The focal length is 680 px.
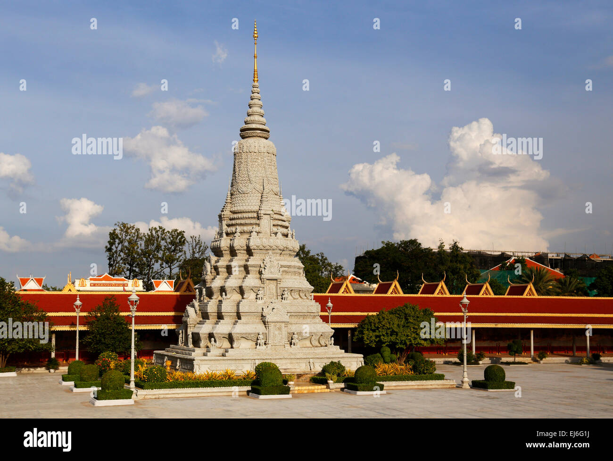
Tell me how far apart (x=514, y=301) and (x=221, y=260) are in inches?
1221

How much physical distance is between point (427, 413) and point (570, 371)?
2879 cm

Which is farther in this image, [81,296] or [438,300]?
[438,300]

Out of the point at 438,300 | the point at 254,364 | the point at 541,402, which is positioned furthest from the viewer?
the point at 438,300

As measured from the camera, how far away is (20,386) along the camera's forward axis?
40031mm

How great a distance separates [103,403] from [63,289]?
1011 inches

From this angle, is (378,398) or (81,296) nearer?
(378,398)

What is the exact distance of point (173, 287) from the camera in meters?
67.5

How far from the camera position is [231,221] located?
47094mm

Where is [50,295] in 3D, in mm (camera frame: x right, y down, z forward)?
(-19581, 4972, 52312)

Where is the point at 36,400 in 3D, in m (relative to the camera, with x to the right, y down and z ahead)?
(-13.27, 8.33, 33.59)

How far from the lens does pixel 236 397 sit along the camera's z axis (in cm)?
3441

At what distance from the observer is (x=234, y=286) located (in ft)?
145

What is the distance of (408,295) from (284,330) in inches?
827

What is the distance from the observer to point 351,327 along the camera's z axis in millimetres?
56000

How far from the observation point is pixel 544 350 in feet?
216

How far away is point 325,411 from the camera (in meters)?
29.7

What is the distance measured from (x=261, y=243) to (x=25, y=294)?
1973 centimetres

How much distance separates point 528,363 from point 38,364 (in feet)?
131

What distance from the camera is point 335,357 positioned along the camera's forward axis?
140 ft

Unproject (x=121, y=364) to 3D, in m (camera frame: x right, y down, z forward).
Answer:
(-10.77, 7.81, 39.94)
